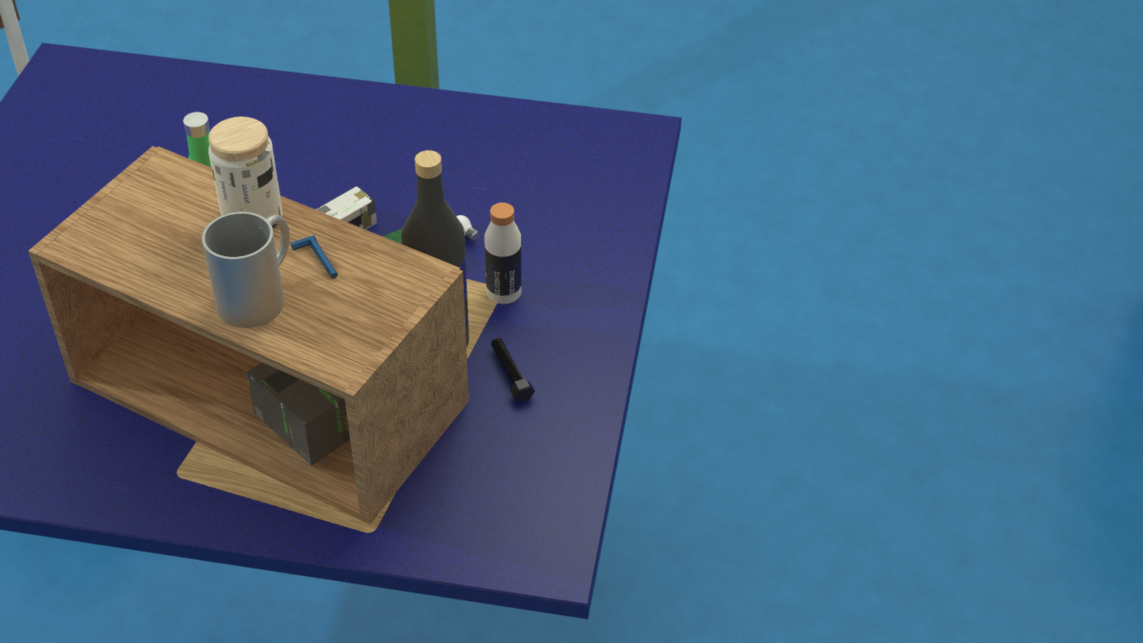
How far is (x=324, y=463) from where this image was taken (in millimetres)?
1805

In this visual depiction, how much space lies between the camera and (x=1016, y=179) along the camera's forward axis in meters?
3.646

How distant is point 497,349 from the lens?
1933 millimetres

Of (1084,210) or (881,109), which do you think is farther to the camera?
(881,109)

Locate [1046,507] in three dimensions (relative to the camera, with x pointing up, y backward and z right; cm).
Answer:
(-36.2, -295.7, 92.0)

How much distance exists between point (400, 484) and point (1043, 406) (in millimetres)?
1785

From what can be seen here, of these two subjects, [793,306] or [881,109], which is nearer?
[793,306]

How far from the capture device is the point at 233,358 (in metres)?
1.922

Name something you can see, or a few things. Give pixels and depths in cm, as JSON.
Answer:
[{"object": "bolt", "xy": [518, 383], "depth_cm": 188.3}, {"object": "bottle", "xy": [503, 255], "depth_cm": 195.3}]

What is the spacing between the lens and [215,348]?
6.345 feet

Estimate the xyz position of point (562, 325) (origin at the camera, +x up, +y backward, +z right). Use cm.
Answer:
(-0.5, -199.0, -1.1)

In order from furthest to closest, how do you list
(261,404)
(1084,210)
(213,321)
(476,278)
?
(1084,210)
(476,278)
(261,404)
(213,321)

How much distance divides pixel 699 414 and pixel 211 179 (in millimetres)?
1492

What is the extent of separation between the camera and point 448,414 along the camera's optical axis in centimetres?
185.0

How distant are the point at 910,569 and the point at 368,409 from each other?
152.3 centimetres

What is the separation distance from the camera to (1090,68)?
396.7cm

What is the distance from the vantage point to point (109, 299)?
6.220 ft

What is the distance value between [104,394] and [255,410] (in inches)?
7.77
